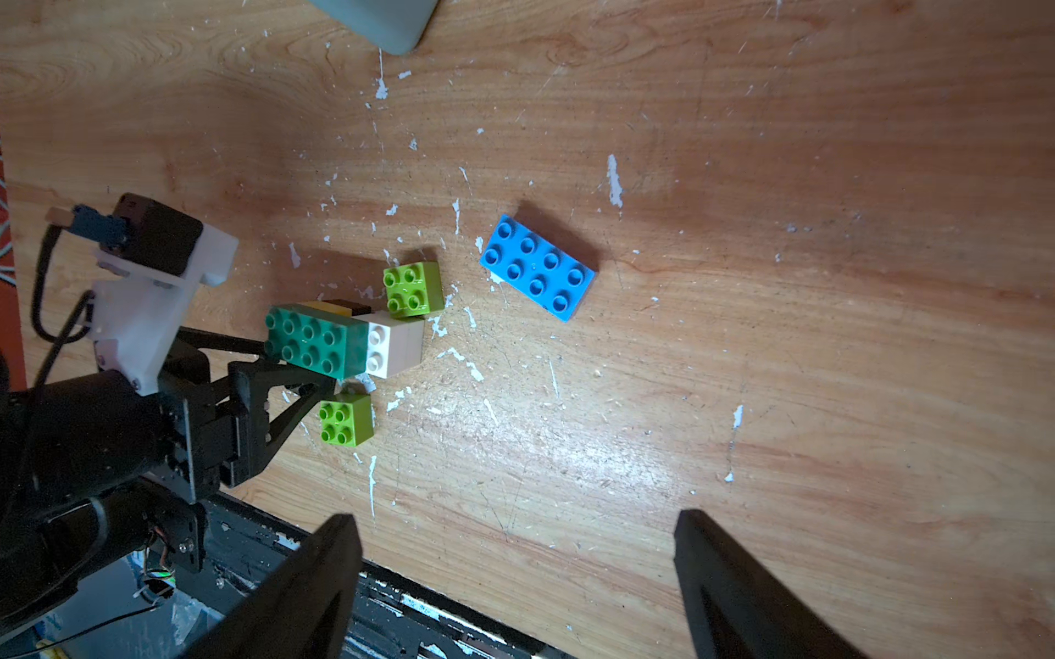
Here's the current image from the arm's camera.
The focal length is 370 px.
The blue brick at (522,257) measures 3.1 cm across.
